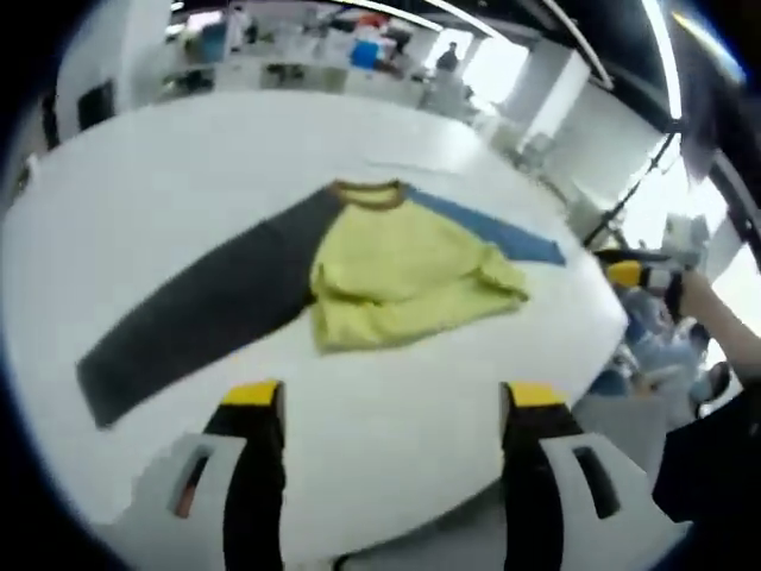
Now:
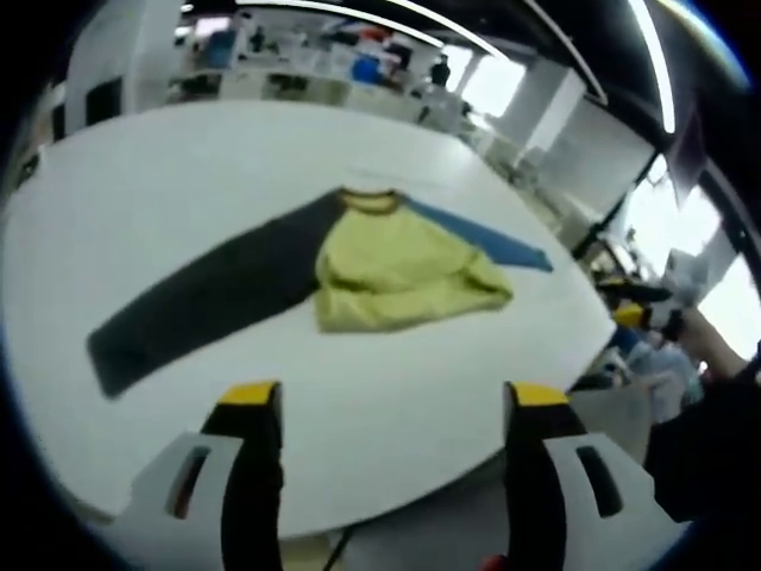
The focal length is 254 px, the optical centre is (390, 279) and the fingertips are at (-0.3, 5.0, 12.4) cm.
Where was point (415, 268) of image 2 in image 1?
[423, 270]
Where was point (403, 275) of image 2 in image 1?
[410, 280]
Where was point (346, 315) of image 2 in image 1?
[346, 332]
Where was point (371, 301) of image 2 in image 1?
[374, 313]
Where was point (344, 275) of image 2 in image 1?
[342, 285]
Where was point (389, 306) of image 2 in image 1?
[394, 318]
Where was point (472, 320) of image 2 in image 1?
[486, 328]
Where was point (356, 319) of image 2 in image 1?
[357, 336]
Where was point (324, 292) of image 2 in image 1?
[320, 306]
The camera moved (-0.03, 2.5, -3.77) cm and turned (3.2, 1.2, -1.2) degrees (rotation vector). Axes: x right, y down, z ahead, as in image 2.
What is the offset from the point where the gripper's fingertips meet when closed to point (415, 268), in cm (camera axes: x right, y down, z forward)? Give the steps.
Match in image 1: (423, 270)
Lens distortion: small
Corrected for the turn = (423, 270) rotated by (-3.2, -1.2, 1.2) degrees = (418, 285)
Parallax in y = 285 − 268 = 17 px
Pixels from centre = 285 − 279 = 6 px
Depth = (focal length × move down − pixels from centre × move ahead) ÷ parallax = (254 × 2.5 − 6 × (-3.77)) ÷ 17 = (635 − (-22.62)) ÷ 17 = 657.62 ÷ 17 = 38.7 cm
Right of the camera = (x − centre x) × depth ÷ focal length = (415 − 390) × 38.7 ÷ 254 = 3.8 cm
Down from the camera = (y − centre y) × depth ÷ focal length = (268 − 279) × 38.7 ÷ 254 = -1.7 cm
Offset = (right, down, depth) − fingertips = (3.8, -1.7, 38.7) − (-0.3, 5.0, 12.4) = (4.1, -6.7, 26.3) cm
Would closing now pinch that exact spot? no
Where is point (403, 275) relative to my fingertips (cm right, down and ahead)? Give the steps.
Match in image 1: (410, 280)
Lens distortion: small
Corrected for the turn = (410, 280) rotated by (-3.2, -1.2, 1.2) degrees = (405, 295)
Parallax in y = 295 − 275 = 20 px
Pixels from centre = 295 − 279 = 16 px
Depth = (focal length × move down − pixels from centre × move ahead) ÷ parallax = (254 × 2.5 − 16 × (-3.77)) ÷ 20 = (635 − (-60.32)) ÷ 20 = 695.32 ÷ 20 = 34.8 cm
Right of the camera = (x − centre x) × depth ÷ focal length = (403 − 390) × 34.8 ÷ 254 = 1.8 cm
Down from the camera = (y − centre y) × depth ÷ focal length = (275 − 279) × 34.8 ÷ 254 = -0.5 cm
Offset = (right, down, depth) − fingertips = (1.8, -0.5, 34.8) − (-0.3, 5.0, 12.4) = (2.1, -5.5, 22.4) cm
Would closing now pinch that exact spot? no
